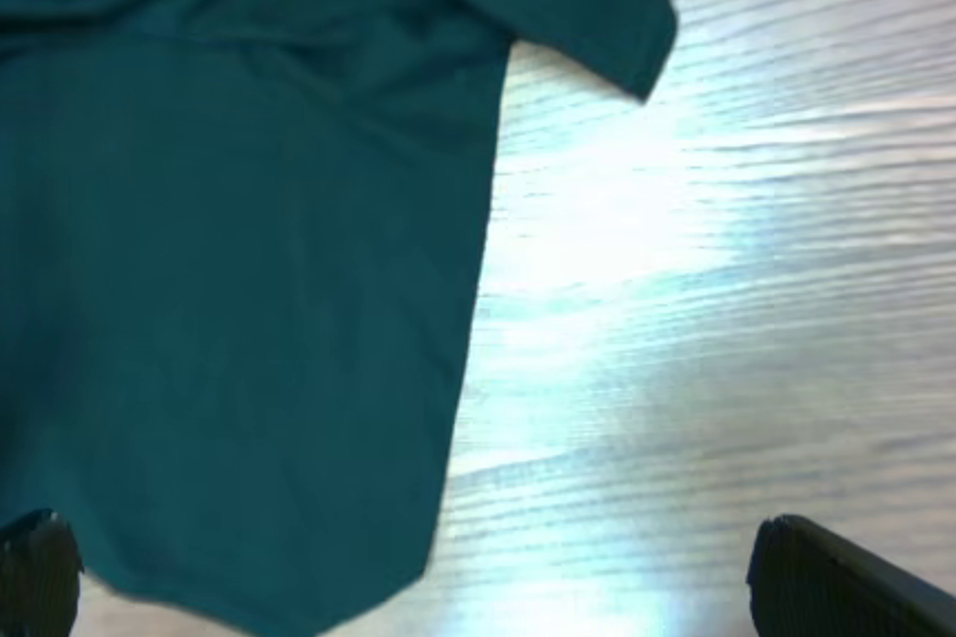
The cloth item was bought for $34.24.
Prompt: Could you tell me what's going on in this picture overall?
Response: A dark teal piece of fabric, which looks like a shirt, is spread over a light wood-grain surface. Bright light reflects off the bare surface on the right, and two dark gripper fingertips poke in at the bottom corners. The view is slightly blurry.

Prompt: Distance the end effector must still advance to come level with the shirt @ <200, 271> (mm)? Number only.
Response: 355

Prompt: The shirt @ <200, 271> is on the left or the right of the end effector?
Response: left

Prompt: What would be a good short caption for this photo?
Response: A gripper hovers above dark cloth lying on a shiny wood-grain surface.

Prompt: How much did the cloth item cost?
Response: The cloth item cost $34.24.

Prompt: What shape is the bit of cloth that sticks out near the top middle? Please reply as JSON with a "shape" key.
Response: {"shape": "angular flap with a pointed corner"}

